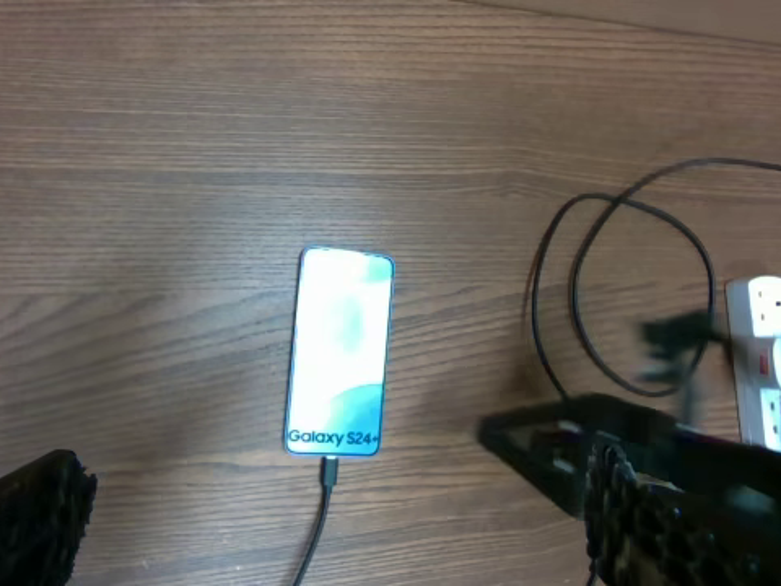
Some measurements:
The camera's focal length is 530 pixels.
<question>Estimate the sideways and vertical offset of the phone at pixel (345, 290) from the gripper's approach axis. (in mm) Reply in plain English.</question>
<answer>Shift 1 millimeter to the right and 109 millimeters down.</answer>
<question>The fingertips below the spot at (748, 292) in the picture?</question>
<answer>Yes.</answer>
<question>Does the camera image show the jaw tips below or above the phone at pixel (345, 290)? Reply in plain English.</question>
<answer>The jaw tips appear below the phone at pixel (345, 290) in the camera image.</answer>
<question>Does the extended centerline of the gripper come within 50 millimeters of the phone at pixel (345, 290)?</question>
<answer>No.</answer>
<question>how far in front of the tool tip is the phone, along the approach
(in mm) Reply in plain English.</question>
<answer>That'd be 304 millimeters.</answer>
